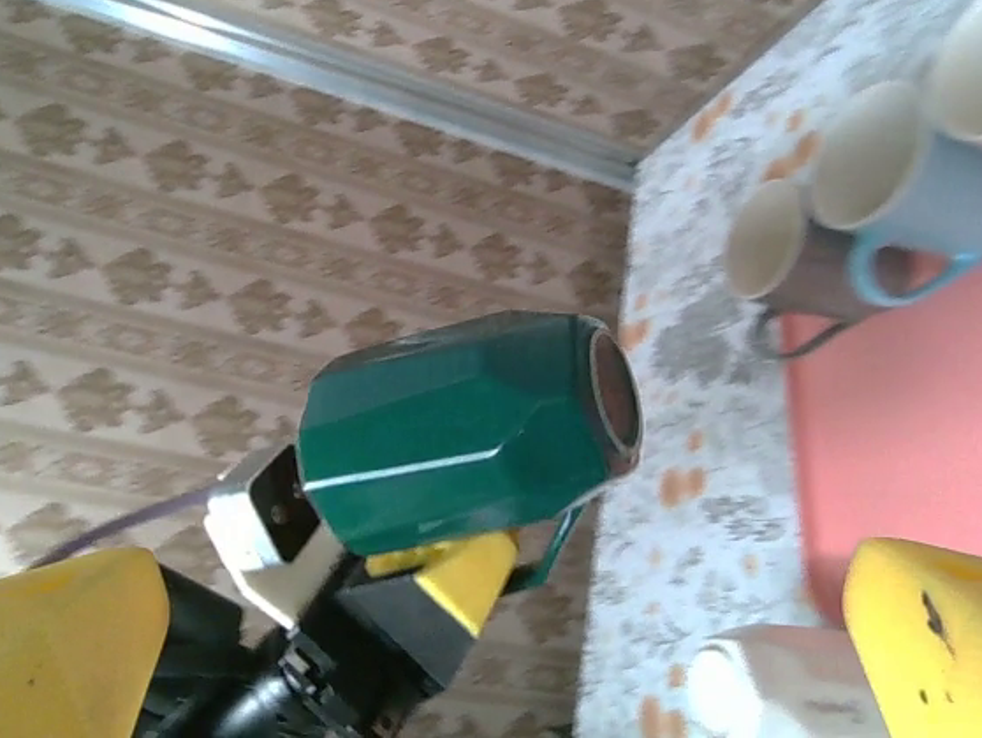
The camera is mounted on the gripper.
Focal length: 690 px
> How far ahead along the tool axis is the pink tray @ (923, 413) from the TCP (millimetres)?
279
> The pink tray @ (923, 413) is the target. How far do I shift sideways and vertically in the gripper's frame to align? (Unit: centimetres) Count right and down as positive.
(+26.1, +15.8)
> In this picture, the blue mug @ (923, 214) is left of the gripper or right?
right
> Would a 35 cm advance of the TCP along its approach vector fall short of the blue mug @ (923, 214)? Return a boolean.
false
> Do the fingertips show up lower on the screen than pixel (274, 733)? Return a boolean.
false
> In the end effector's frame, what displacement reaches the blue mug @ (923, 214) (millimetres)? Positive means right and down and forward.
(+221, +29, +268)
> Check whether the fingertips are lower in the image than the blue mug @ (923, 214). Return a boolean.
true
